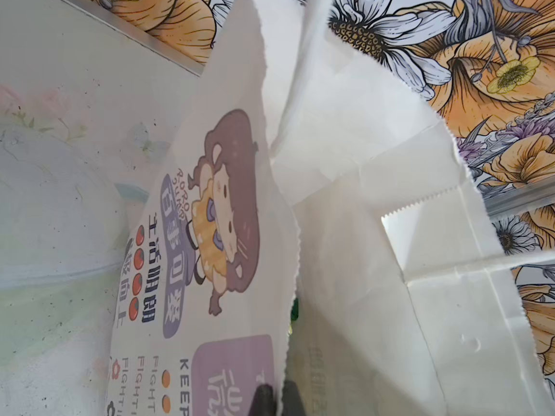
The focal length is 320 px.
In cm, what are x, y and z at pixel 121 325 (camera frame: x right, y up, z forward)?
(-11.8, -8.3, 24.4)

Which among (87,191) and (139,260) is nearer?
(139,260)

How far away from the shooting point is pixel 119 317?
0.253 meters

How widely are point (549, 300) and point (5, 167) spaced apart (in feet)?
2.949

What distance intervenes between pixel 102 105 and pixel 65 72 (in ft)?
0.148

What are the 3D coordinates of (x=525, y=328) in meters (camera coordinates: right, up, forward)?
(0.130, -0.059, 0.167)

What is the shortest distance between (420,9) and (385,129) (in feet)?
1.021

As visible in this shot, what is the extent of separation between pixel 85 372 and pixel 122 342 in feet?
0.203

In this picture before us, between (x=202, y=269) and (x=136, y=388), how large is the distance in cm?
11.6

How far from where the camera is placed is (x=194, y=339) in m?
0.141

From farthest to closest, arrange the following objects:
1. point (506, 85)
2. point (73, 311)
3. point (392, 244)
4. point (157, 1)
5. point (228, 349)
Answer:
point (506, 85)
point (157, 1)
point (73, 311)
point (392, 244)
point (228, 349)

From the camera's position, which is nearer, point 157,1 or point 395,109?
point 395,109

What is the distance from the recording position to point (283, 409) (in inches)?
3.12

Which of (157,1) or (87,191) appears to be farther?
(157,1)

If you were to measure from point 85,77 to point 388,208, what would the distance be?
34.3cm

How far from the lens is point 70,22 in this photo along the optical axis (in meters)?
0.368

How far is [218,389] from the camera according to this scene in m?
0.121

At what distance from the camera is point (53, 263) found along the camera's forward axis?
11.01 inches

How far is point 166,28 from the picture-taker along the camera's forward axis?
1.449 feet

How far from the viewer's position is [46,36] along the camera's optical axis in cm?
34.6

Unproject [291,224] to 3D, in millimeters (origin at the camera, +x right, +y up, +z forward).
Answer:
(4, -5, 94)

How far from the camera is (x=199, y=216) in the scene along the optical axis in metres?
0.148

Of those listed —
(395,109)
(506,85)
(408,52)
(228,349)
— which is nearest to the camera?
(228,349)
